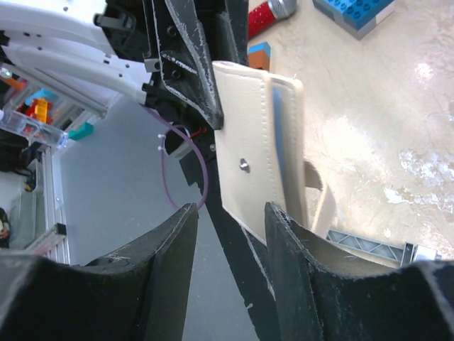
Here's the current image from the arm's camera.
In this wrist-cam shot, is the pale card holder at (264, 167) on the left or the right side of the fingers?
Right.
